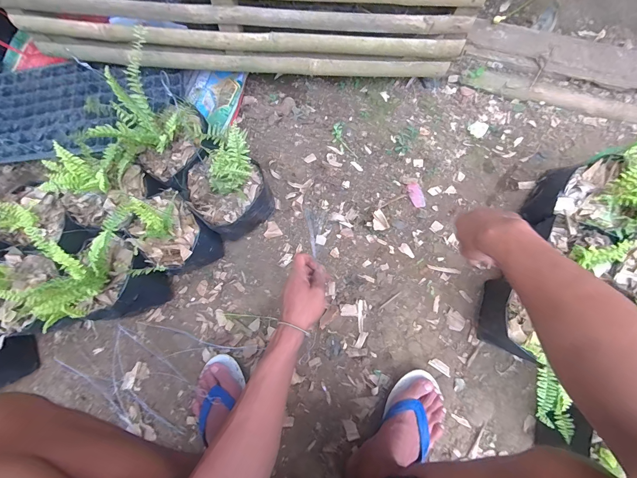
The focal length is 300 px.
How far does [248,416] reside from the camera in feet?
1.265

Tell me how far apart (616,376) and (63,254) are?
0.659 meters

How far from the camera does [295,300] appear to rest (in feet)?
1.556

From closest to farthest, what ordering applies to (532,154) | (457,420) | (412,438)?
1. (412,438)
2. (457,420)
3. (532,154)

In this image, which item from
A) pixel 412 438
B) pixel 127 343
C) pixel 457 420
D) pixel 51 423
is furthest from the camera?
pixel 127 343

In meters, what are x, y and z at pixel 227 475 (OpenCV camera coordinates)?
(-0.102, 0.267, 0.344)

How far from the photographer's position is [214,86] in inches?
32.45

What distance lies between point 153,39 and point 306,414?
2.837 ft

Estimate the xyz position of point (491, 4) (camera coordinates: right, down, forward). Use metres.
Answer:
(0.483, -0.654, 0.850)

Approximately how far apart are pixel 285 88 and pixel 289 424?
811 mm

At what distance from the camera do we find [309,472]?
0.592m

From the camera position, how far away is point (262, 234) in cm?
69.2

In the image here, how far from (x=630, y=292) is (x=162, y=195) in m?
0.905

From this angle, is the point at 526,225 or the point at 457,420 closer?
the point at 526,225

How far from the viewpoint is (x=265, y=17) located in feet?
2.039

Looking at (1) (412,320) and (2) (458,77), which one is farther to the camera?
(2) (458,77)

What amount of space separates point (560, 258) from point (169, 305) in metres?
0.691

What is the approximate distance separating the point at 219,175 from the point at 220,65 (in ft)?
1.207

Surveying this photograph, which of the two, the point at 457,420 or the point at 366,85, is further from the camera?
the point at 366,85

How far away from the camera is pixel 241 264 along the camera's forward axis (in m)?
0.682

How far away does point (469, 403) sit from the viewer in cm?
60.1

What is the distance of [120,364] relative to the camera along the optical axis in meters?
0.650

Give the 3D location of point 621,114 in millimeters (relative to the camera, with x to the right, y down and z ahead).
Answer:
(750, -308, 754)
